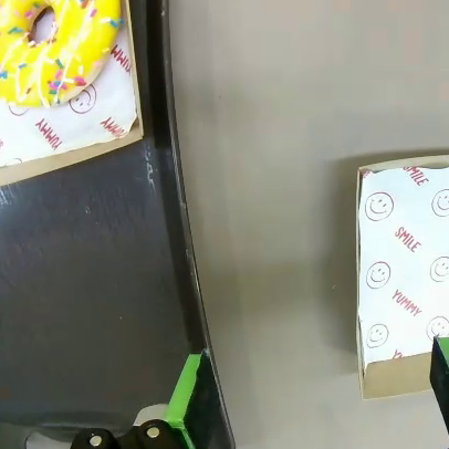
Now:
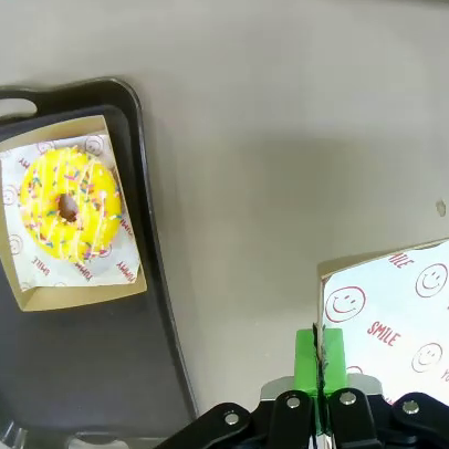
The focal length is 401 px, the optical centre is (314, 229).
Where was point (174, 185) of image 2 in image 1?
[201, 3]
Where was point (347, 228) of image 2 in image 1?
out of view
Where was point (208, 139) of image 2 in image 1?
out of view
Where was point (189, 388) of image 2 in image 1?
[205, 345]
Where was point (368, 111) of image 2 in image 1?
out of view
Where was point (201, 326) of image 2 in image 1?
[229, 232]
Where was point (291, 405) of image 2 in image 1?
on the gripper
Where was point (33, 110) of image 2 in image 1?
out of view
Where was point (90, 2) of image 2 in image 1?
out of view
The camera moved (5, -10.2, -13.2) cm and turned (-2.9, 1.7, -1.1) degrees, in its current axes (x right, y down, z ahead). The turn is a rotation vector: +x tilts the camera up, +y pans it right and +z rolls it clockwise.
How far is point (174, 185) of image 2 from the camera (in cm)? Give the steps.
Same point in image 1: (201, 3)
Lens distortion: too large to triangulate
Estimated depth ≈ 31.9 cm
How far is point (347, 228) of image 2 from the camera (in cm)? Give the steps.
Same point in image 1: out of view, so can't triangulate
Estimated depth ≈ 35.5 cm
